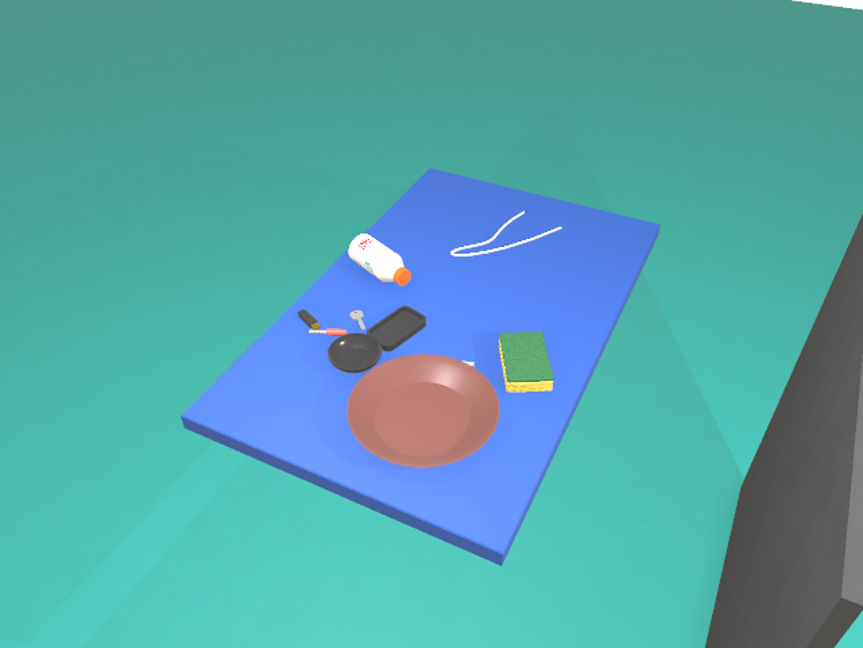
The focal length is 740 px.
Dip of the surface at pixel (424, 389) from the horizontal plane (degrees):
1°
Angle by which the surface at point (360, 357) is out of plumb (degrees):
90°
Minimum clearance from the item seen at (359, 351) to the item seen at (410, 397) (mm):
11 millimeters
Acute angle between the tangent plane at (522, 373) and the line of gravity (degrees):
88°
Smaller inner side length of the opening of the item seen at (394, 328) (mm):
48 millimeters
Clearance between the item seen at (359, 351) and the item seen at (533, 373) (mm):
185 millimeters
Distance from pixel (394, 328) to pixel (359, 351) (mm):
76 millimeters
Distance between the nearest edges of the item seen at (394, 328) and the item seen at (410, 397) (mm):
46 millimeters
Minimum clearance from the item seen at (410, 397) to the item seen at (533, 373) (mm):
26 millimeters
